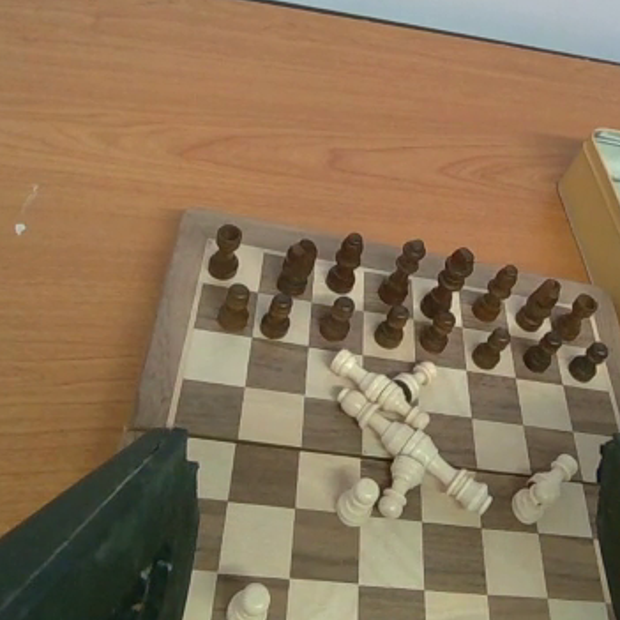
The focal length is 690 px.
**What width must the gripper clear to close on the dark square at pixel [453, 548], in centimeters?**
~2.9 cm.

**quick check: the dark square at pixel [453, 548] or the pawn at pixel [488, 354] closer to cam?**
The dark square.

